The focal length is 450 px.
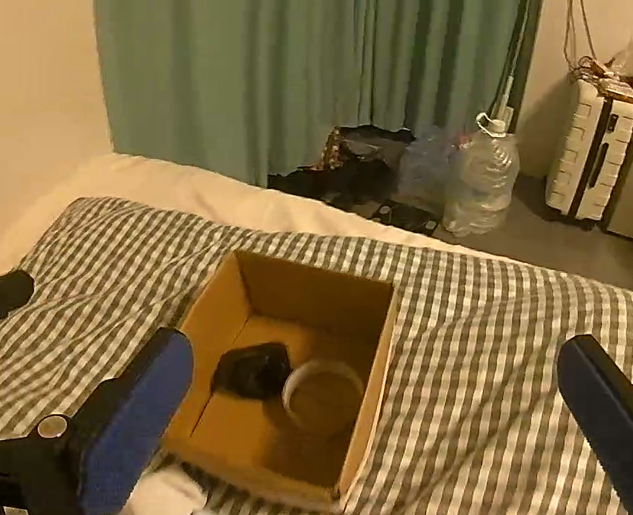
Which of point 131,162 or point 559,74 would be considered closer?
point 131,162

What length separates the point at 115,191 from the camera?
0.84 metres

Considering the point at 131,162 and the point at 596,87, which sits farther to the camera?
the point at 596,87

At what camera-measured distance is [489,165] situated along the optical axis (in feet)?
5.07

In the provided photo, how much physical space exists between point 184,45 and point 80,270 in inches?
31.91

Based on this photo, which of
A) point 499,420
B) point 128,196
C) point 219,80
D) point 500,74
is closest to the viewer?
point 499,420

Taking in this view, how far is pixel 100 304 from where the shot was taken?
1.757 feet

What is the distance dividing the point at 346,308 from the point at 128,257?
13.10 inches

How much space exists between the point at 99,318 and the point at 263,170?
4.232 feet

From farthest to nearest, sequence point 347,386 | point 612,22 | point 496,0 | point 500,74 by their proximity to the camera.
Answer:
point 500,74 > point 496,0 > point 612,22 > point 347,386

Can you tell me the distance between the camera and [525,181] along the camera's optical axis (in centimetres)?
202.2

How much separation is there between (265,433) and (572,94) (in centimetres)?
178.2

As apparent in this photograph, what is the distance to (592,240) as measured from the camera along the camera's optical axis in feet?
5.51

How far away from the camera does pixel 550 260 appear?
1.62 m

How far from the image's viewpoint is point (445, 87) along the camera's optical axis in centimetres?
209.6

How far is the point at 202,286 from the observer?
0.56 metres

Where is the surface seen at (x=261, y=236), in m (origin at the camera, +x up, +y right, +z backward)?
(0.029, -0.078, -0.633)

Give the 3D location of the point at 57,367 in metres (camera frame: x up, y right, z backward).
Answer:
(-0.136, -0.310, -0.456)

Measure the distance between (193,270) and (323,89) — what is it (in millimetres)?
1603

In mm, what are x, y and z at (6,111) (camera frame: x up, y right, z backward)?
(241, -582, -644)

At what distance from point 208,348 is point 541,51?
2022 millimetres

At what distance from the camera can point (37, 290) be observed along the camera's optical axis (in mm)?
541

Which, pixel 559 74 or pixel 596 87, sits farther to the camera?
pixel 559 74
